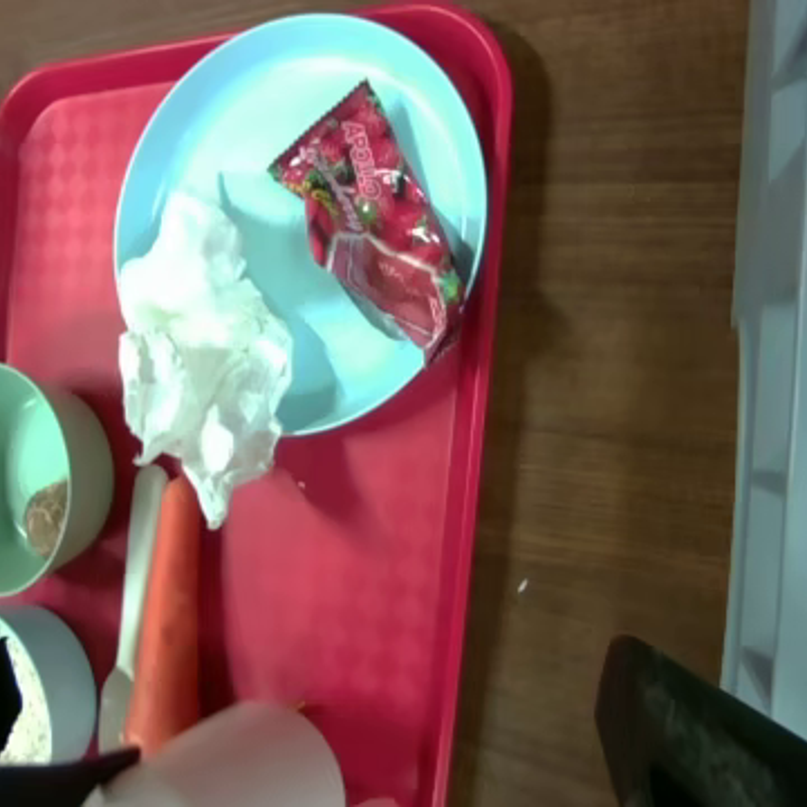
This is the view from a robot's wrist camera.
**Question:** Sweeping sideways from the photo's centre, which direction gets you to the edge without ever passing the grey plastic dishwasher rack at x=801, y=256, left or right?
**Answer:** Left

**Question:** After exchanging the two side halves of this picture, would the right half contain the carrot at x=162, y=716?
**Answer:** Yes

